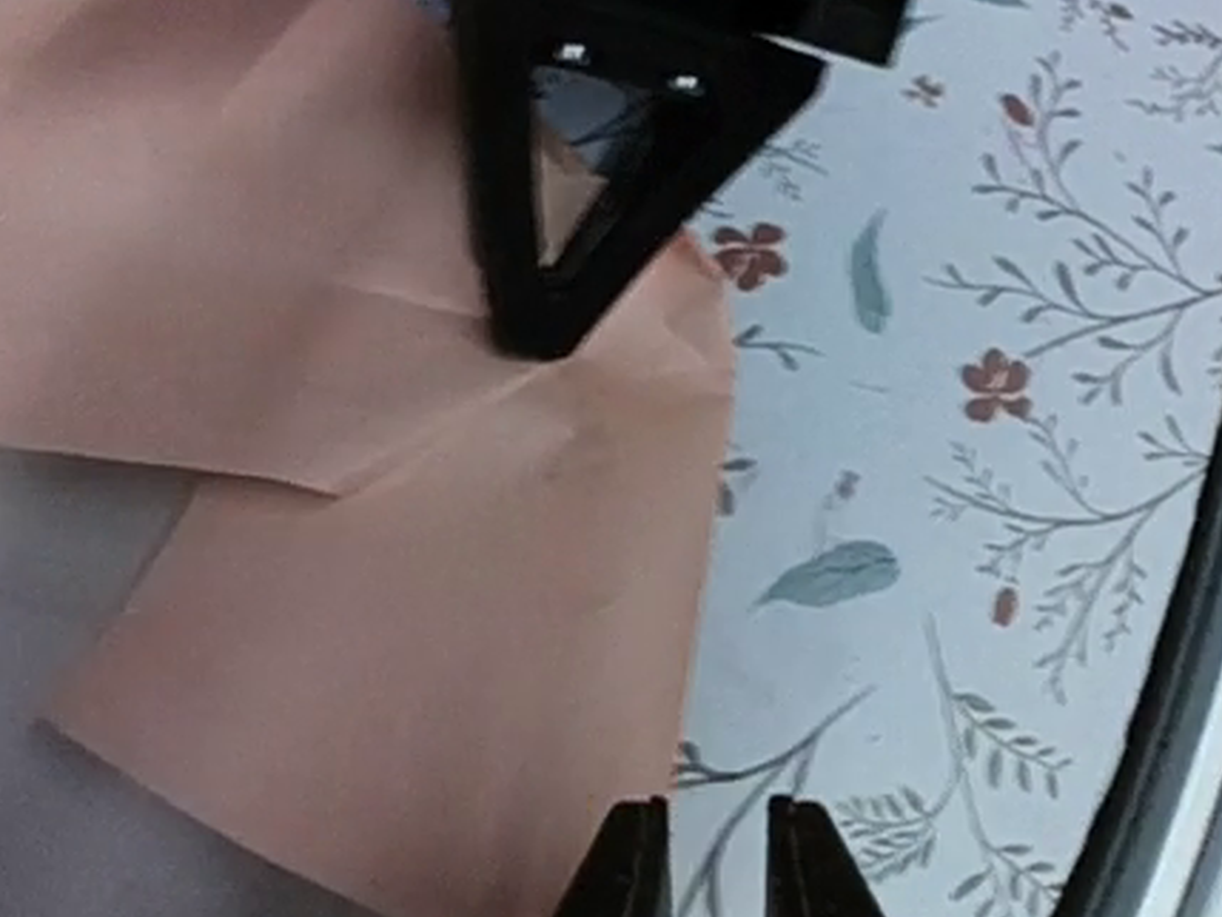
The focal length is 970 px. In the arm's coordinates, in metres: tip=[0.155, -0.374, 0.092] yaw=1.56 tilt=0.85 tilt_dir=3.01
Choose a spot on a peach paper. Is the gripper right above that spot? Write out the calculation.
Peach paper: at (138, 217)
Where the gripper would land: (656, 794)
Error right in the picture ≈ -0.114 m
Error up in the picture ≈ 0.105 m
Picture right, in the arm's axes = (cos(yaw), sin(yaw)) = (cos(1.56), sin(1.56)) = (0.011, 1.000)
Picture up, in the arm's axes = (-sin(yaw), cos(yaw)) = (-1.000, 0.011)
Move = error right * picture right + error up * picture up = -0.114 * (0.011, 1.000) + 0.105 * (-1.000, 0.011) = (-0.106, -0.113) m
Goal = tip + move = (0.155, -0.374) + (-0.106, -0.113) = (0.049, -0.487) m
Distance to move = sqrt((-0.106)^2 + (-0.113)^2) = 0.155 m
Lined up (within 0.02 m)? 0.155 >= 0.02, so no
